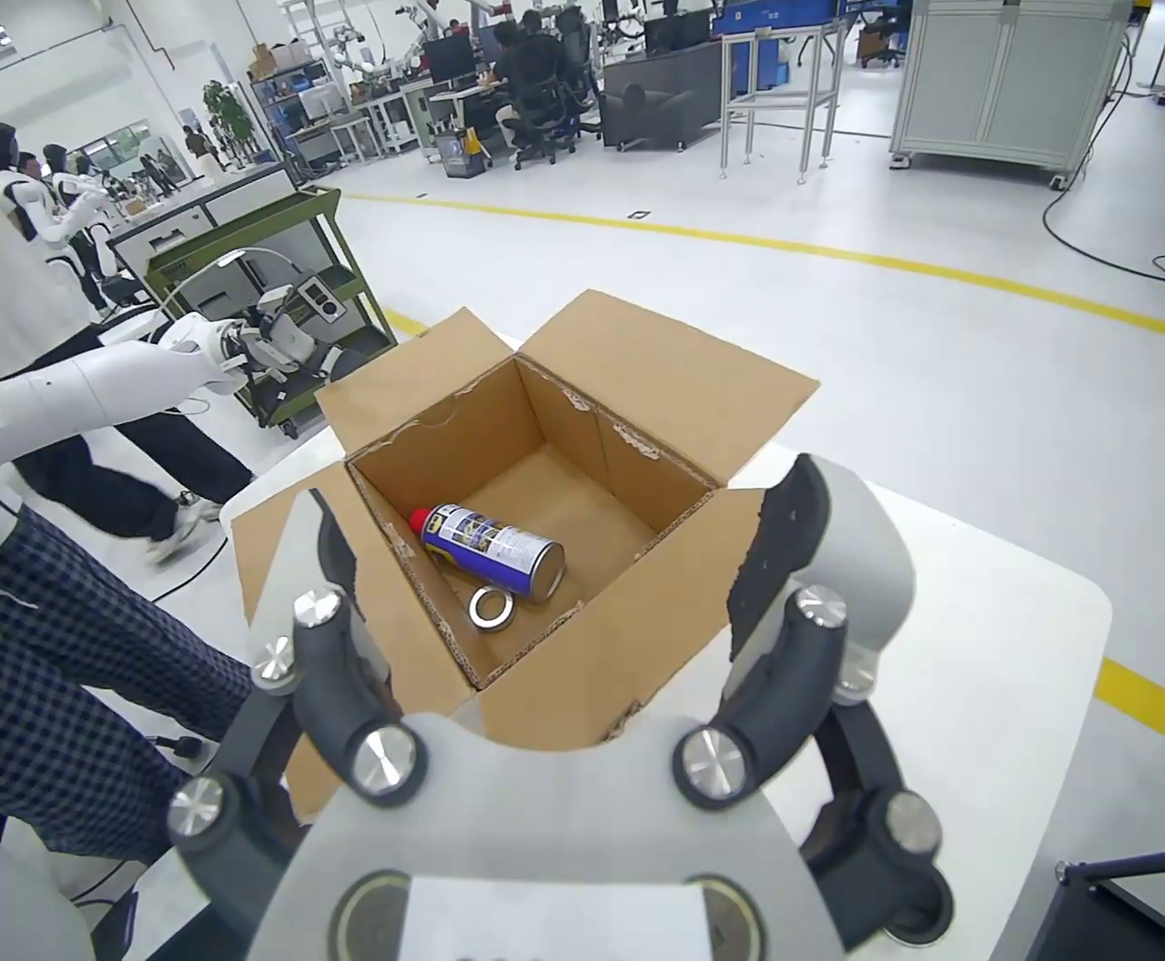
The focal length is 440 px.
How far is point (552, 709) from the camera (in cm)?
25.8
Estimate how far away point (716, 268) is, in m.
2.152
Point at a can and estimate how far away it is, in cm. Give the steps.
Pixel: (492, 545)
Opposite edges: (475, 576), (496, 520)
Span in the image = √((496 − 475)² + (576 − 520)²) = 60 px
True span ≈ 6.3 cm
Distance = focal length × true span / span in the image = 440 × 6.3 / 60 = 46.2 cm
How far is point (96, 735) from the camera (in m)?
0.618
